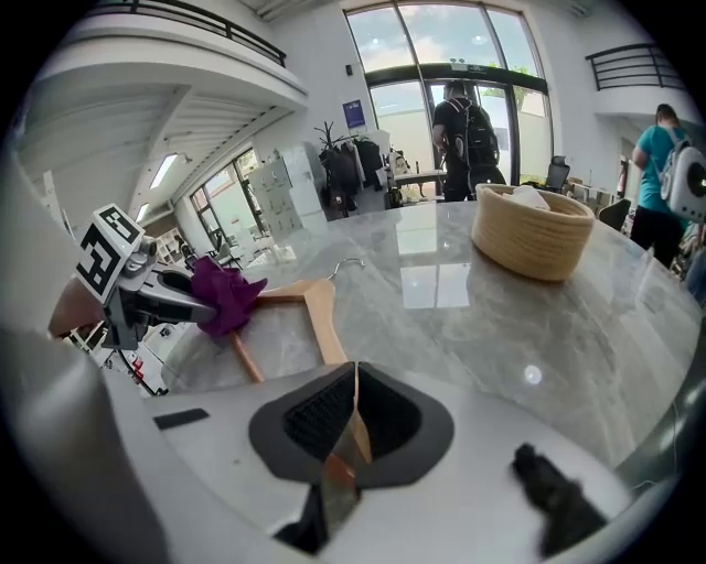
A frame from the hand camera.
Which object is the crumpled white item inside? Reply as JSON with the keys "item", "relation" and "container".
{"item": "crumpled white item", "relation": "in", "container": "tan basket"}
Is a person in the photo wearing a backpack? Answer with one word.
Yes
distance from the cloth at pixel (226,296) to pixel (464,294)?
0.296 meters
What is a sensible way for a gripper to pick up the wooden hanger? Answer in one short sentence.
Grip it firmly by one of its wooden arms and lift it slowly so it doesn't scrape the table.
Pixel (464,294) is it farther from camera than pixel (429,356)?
yes
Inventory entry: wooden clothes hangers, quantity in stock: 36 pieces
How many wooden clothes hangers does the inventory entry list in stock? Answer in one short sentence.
The entry lists 36 pieces in stock.
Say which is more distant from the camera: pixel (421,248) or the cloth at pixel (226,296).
pixel (421,248)
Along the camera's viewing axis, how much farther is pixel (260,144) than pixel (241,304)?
2.309 meters
